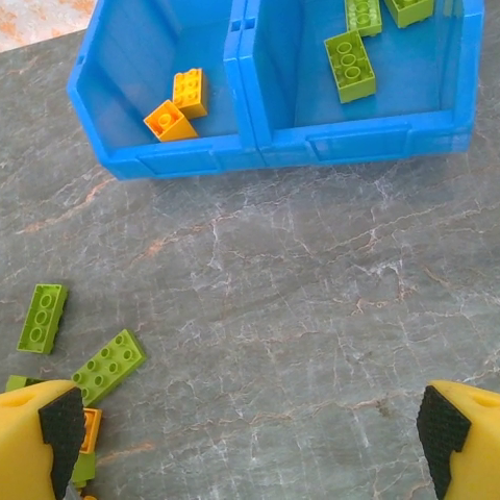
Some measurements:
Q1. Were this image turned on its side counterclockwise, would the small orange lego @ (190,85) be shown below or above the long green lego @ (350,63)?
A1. below

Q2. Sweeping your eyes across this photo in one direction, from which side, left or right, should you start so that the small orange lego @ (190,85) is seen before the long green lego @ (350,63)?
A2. left

